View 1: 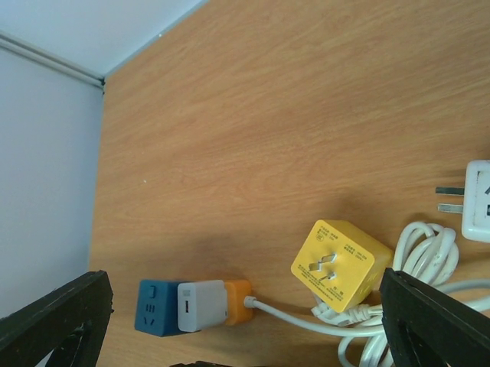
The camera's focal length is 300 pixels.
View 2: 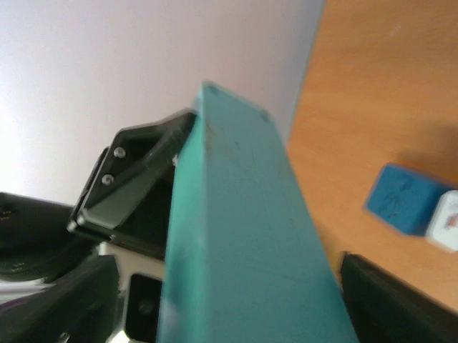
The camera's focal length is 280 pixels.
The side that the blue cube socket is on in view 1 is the left.
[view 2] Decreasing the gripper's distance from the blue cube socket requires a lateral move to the right.
